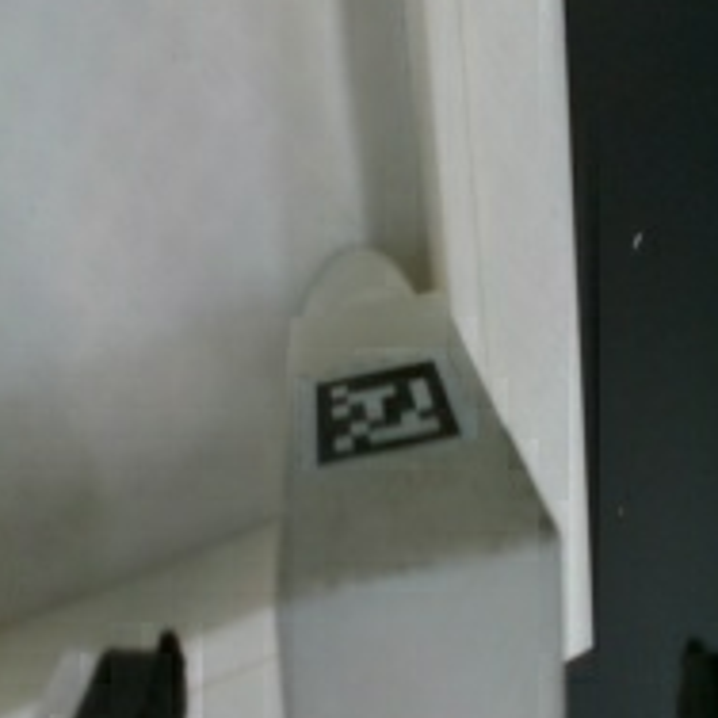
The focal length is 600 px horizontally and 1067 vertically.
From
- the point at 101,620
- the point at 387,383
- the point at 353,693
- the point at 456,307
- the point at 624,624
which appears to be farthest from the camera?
the point at 624,624

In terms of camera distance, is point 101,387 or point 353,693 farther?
point 101,387

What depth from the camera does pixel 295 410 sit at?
0.334 feet

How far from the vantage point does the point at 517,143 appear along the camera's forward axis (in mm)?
121

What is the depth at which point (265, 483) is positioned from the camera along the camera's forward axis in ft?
0.513

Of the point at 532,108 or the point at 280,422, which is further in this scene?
the point at 280,422

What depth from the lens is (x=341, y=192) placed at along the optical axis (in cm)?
14.7

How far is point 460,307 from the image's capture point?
12.6 centimetres

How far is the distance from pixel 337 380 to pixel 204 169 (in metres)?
0.056

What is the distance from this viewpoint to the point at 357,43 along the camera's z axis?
14.1cm

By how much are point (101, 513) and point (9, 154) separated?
0.051 meters

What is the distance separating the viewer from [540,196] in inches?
4.83

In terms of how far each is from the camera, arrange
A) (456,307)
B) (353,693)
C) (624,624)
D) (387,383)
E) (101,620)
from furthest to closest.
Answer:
(624,624), (101,620), (456,307), (387,383), (353,693)

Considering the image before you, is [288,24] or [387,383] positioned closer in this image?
[387,383]

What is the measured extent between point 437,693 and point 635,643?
0.133 metres

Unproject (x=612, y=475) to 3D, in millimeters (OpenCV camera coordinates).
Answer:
(72, 18, 167)

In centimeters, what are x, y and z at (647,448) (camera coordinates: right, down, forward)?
(8.1, 1.4, 16.6)

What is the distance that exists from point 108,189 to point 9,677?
0.219ft

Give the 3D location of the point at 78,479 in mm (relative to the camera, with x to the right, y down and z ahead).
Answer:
(-69, 17, 152)

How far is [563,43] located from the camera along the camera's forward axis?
0.118m

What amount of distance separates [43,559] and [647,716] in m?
0.172

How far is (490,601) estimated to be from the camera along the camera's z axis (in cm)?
6.8
